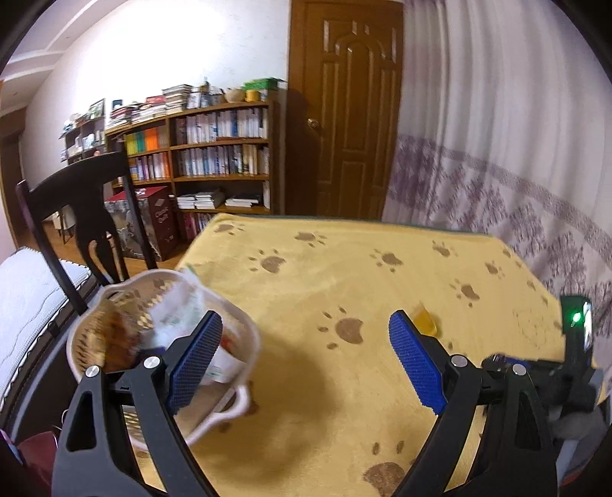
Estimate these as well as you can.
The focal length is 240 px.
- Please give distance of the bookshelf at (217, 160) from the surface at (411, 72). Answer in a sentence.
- Taking depth into account, the bookshelf at (217, 160) and the surface at (411, 72) are 146 centimetres apart.
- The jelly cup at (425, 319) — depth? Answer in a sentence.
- The camera's distance to the jelly cup at (425, 319) comes out to 27 centimetres.
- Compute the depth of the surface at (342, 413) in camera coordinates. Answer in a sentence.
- The camera's distance to the surface at (342, 413) comes out to 19 centimetres.
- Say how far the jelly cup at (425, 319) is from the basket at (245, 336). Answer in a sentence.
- The 3D distance between the jelly cup at (425, 319) and the basket at (245, 336) comes to 22 centimetres.
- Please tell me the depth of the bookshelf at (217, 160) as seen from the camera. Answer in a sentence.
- In camera coordinates, the bookshelf at (217, 160) has a depth of 156 centimetres.
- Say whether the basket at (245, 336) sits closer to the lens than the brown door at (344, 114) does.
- yes
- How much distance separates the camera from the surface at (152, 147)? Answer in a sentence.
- Along the camera's viewing axis, the surface at (152, 147) is 152 centimetres out.
